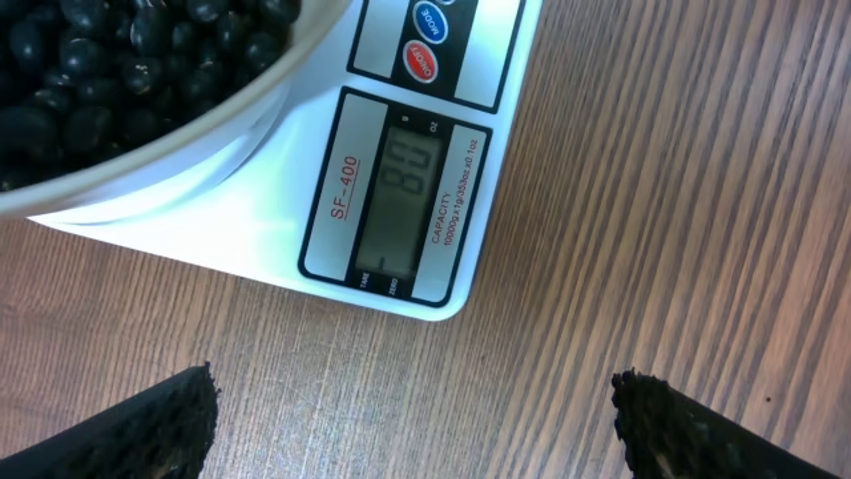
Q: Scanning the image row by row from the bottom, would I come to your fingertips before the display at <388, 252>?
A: Yes
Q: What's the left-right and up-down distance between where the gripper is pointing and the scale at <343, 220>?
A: Left 2.9 cm, then up 1.2 cm
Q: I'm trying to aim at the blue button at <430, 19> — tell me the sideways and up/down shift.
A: Right 0.2 cm, then up 7.6 cm
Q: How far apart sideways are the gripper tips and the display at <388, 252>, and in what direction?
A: Left 1.3 cm
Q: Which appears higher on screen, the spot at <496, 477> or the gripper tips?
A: The gripper tips
